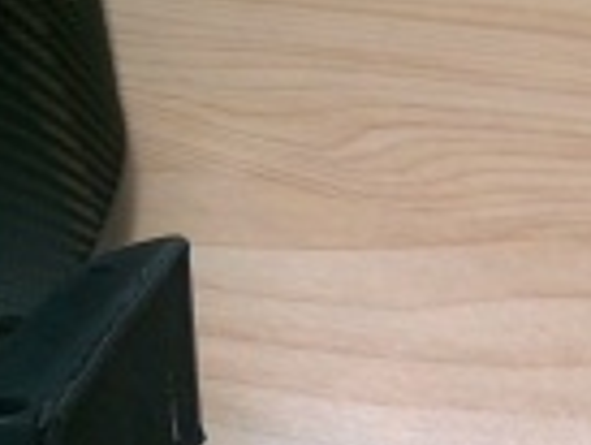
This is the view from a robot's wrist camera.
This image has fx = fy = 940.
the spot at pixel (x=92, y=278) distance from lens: 3.7 in
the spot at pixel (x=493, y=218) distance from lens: 8.0 in
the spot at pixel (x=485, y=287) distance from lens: 7.5 in
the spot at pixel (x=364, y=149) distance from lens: 8.7 in
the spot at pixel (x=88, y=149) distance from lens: 6.9 in
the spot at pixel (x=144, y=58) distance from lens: 9.9 in
